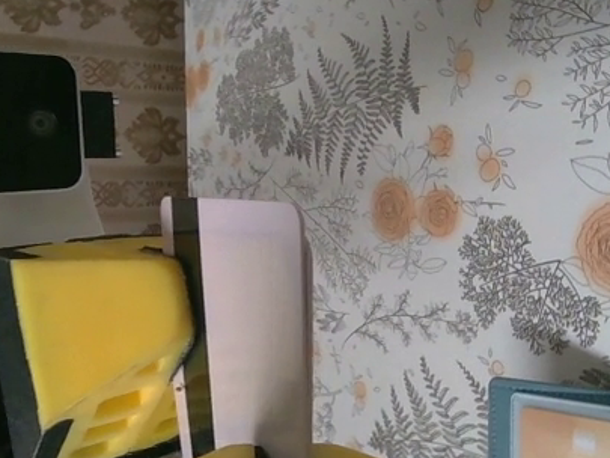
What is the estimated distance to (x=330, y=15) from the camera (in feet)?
1.382

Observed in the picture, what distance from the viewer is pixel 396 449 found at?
14.87 inches

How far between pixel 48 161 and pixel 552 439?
22.7cm

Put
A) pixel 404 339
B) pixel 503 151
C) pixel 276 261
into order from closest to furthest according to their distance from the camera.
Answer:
pixel 276 261 → pixel 503 151 → pixel 404 339

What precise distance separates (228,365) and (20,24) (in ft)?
2.143

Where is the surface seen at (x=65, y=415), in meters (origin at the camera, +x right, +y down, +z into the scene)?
(-0.046, 0.036, 0.109)

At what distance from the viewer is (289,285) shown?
79 millimetres

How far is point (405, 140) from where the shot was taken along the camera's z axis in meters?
0.360

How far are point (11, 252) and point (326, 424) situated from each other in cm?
36.4

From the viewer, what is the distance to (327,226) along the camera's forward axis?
1.429ft

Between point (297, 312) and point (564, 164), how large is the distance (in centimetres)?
23.1

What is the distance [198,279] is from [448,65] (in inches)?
10.32

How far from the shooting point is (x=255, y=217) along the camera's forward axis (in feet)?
0.282

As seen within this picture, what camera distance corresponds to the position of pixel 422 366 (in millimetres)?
356

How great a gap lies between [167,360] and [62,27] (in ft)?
2.108

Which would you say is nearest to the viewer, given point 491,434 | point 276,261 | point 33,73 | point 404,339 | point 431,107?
point 276,261

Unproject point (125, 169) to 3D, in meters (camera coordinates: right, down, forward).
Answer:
(-0.215, -0.071, 0.698)

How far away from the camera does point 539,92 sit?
0.281 m

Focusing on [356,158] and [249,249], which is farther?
[356,158]

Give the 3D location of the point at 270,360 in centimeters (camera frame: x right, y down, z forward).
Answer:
(-0.5, 1.9, 8.5)

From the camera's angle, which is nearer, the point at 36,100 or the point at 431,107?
the point at 36,100

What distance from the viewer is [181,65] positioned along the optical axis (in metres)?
0.729

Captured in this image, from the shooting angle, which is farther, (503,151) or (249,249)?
(503,151)
